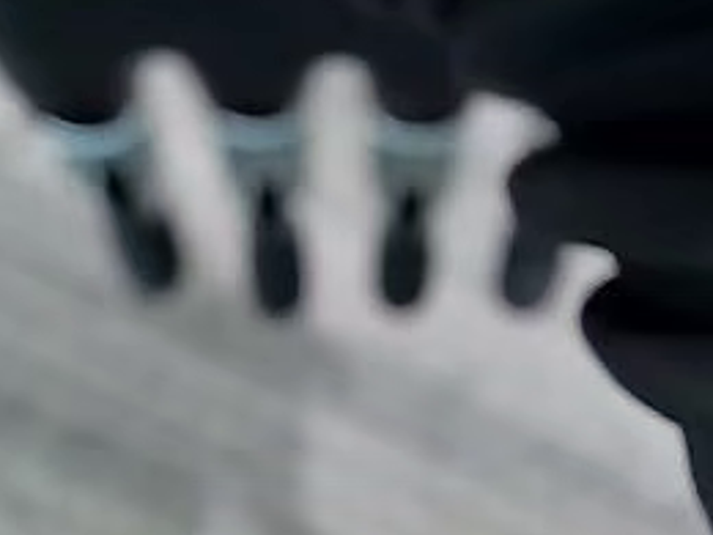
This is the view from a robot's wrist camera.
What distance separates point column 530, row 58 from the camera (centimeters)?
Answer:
7.5
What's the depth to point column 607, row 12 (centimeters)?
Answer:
6.7
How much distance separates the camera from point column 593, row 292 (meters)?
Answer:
0.088
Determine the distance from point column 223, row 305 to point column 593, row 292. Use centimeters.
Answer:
33.2
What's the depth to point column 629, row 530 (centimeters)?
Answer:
41.8
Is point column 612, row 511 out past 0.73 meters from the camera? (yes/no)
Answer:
no
